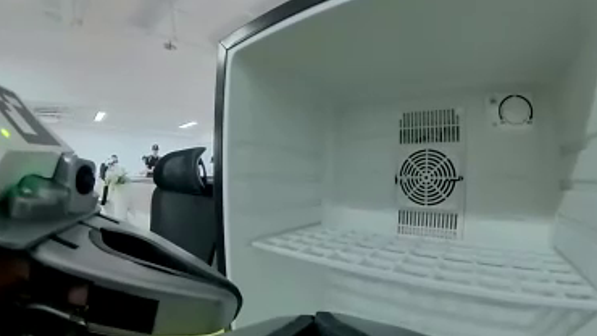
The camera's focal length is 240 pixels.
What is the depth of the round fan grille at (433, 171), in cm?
34.1
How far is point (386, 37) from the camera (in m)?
0.217
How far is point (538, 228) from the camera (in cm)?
24.8
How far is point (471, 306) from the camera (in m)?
0.297
